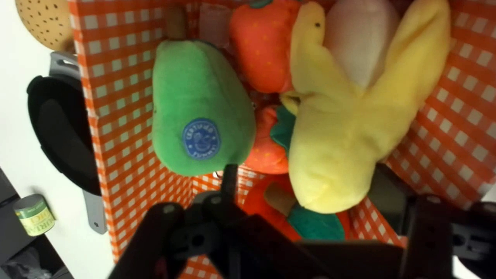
Q: Give the 3D coordinates of the round blue label relative to the camera origin, in cm, with the axis convention x right, y down, z forward.
A: (-2.7, -0.5, 15.7)
Q: Tell me the coordinates of the yellow toy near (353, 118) in the camera's frame of reference, where the axes are x right, y down, z forward, in cm.
A: (5.3, -1.1, 14.5)
